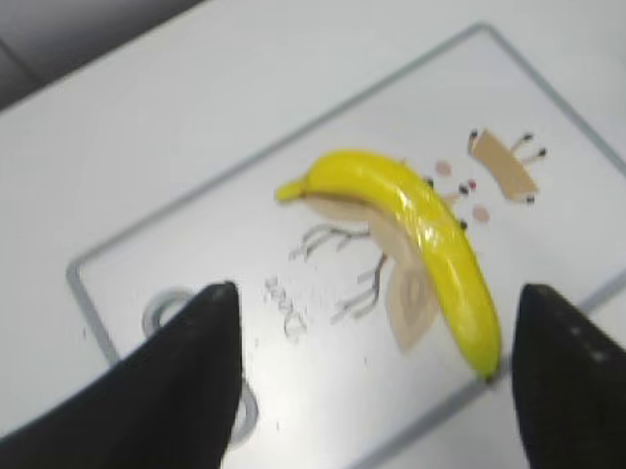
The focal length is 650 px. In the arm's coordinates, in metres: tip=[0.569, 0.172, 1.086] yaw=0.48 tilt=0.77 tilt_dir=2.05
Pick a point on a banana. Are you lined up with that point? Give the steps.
Banana: pixel (366, 177)
Going straight down, the gripper lands at: (370, 414)
Error right in the image ≈ -0.003 m
Error up in the image ≈ 0.141 m
Image right, in the arm's axes = (cos(yaw), sin(yaw)) = (cos(0.48), sin(0.48)) = (0.887, 0.462)
Image up, in the arm's axes = (-sin(yaw), cos(yaw)) = (-0.462, 0.887)
Move = error right × image right + error up × image up = -0.003 × (0.887, 0.462) + 0.141 × (-0.462, 0.887) = (-0.068, 0.124) m
Target = tip + move = (0.569, 0.172) + (-0.068, 0.124) = (0.501, 0.296) m
Length of the move = √((-0.068)² + 0.124²) = 0.141 m
Lined up (within 0.02 m)? 0.141 ≥ 0.02, so no
